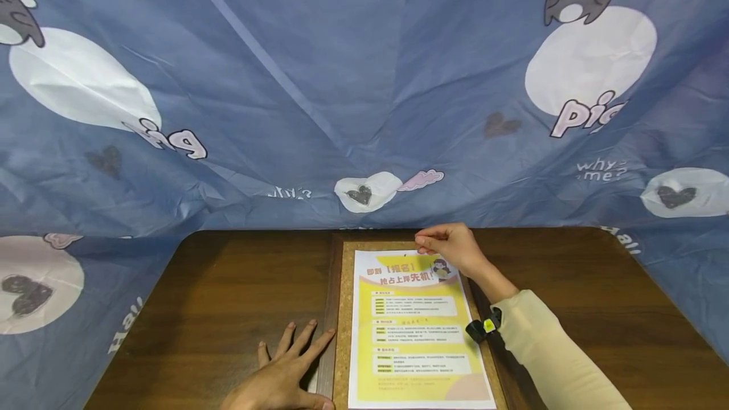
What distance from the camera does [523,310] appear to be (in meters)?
0.365

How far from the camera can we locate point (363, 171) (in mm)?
440

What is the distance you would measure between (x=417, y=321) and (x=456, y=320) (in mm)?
68

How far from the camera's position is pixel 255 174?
449 millimetres

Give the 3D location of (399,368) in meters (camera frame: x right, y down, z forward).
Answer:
(0.049, 0.281, 0.446)

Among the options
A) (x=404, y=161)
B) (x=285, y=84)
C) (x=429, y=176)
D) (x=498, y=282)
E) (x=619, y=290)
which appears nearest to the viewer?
(x=285, y=84)

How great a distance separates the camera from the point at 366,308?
0.515 metres

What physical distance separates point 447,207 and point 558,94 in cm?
27.7

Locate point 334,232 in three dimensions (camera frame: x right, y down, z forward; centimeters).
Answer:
(-7.4, 6.8, 65.1)

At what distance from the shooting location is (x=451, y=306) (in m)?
0.524

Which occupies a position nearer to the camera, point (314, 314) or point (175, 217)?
point (175, 217)

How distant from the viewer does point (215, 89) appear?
0.975 feet

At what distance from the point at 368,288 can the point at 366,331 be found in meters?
0.087

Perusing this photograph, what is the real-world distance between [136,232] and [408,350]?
464 mm

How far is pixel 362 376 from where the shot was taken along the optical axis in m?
0.434

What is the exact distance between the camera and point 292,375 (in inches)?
15.52

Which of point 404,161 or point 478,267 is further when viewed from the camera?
point 404,161

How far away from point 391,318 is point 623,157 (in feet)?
1.725

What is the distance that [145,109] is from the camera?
1.064 feet

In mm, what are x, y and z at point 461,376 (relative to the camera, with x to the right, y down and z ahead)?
(144, 290, 437)

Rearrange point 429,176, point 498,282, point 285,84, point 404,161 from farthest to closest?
point 429,176
point 404,161
point 498,282
point 285,84

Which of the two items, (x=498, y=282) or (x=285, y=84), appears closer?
(x=285, y=84)

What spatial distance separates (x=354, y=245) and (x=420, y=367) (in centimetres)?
27.8
